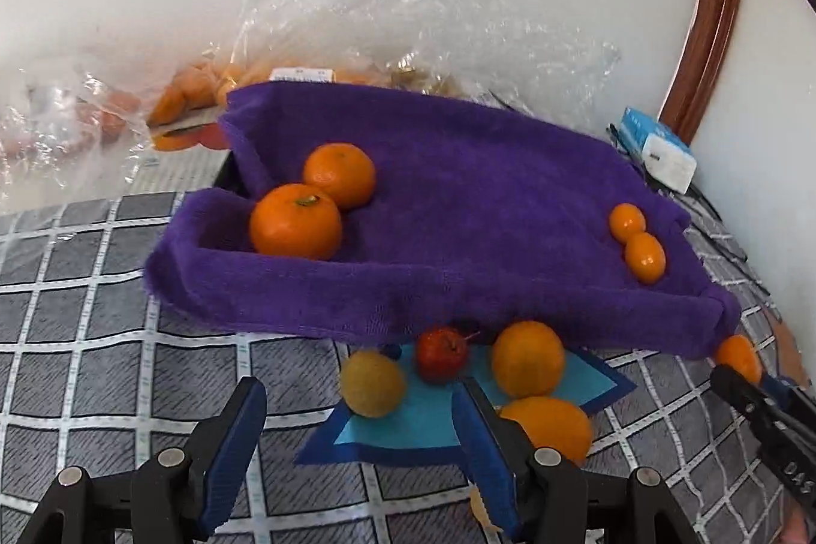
Operator: After a left-right mirror of this image, would the part of the grey checked cloth at x=47, y=367 sit in the left or right half?
Robot: right
Operator: In a vertically flipped version of this photo, is the grey checked cloth at x=47, y=367 on the left or right?
Robot: left
